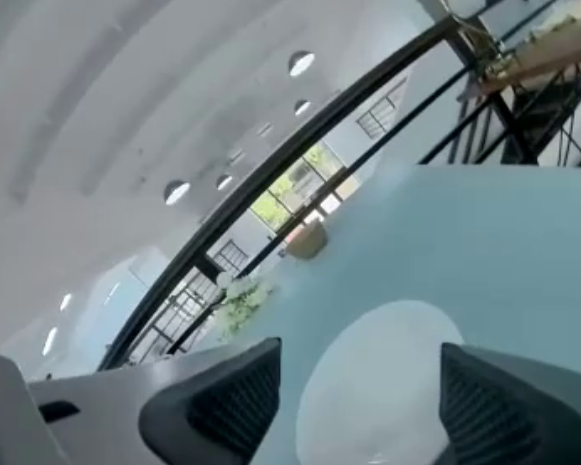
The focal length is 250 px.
Find the distance between point (486, 103) and the camera.
Options: 82 cm | 52 cm
82 cm
Find the distance between point (178, 64) and the camera.
Options: 684 cm | 360 cm
360 cm
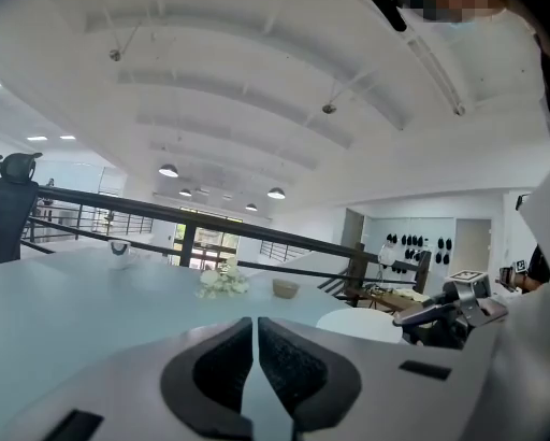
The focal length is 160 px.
Find the distance between point (344, 155) and the camera.
Options: 943 cm | 419 cm | 629 cm | 279 cm
419 cm
Find the distance between point (345, 306) and the camera.
Options: 8 cm | 61 cm | 31 cm | 15 cm
61 cm
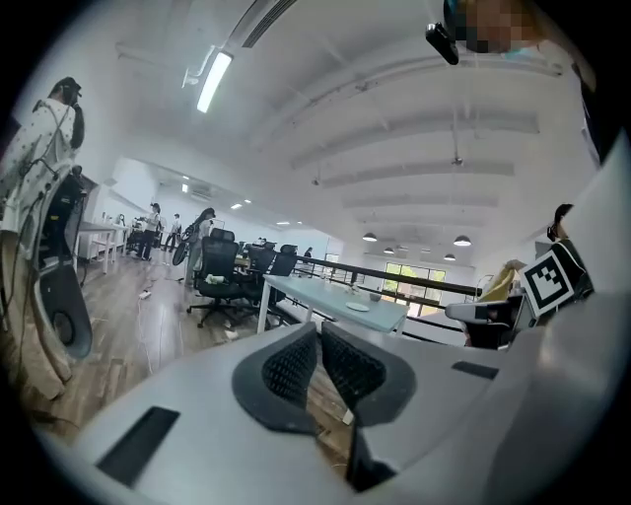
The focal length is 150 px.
Find the distance between point (331, 149) and the camera.
Options: 171 cm | 310 cm
310 cm
Find the distance between point (427, 218) and the camera.
Options: 475 cm | 764 cm
475 cm
